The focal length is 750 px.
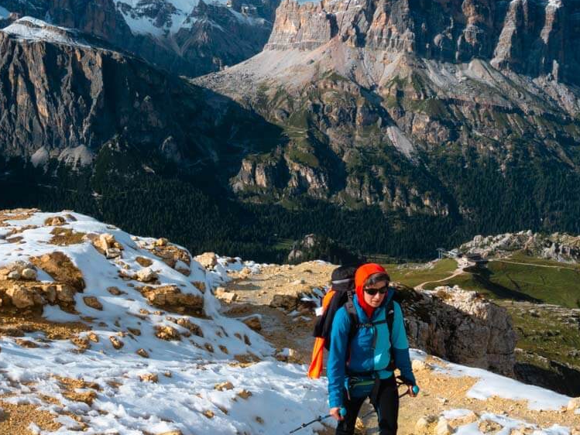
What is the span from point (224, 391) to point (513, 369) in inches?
1208

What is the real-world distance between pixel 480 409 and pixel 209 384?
7631mm

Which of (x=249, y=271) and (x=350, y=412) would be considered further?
(x=249, y=271)

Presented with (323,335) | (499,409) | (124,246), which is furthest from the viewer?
(124,246)

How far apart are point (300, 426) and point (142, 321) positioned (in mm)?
9145

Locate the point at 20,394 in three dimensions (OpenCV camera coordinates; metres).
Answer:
(-5.99, 3.97, 17.60)

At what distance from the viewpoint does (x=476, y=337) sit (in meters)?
41.6

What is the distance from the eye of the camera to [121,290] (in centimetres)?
2868

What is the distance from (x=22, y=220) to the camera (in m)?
36.0

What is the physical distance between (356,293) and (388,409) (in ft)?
7.96

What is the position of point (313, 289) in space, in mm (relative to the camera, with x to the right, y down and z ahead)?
(1291, 3722, 39096)

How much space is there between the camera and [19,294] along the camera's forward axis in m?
25.5

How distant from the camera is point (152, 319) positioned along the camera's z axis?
27093 millimetres

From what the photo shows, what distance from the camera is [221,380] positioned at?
21.4m

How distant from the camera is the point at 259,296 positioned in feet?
127

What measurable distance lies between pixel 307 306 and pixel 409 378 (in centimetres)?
2108

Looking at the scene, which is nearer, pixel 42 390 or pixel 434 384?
pixel 42 390

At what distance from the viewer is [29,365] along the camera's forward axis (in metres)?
19.8

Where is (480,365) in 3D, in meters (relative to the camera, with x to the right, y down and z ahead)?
(10.37, 8.05, 40.49)

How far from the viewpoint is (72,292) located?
88.5 ft

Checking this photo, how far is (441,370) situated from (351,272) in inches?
477

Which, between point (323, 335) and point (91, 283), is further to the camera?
point (91, 283)

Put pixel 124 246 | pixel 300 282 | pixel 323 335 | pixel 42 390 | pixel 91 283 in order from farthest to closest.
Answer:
pixel 300 282 > pixel 124 246 > pixel 91 283 > pixel 42 390 > pixel 323 335
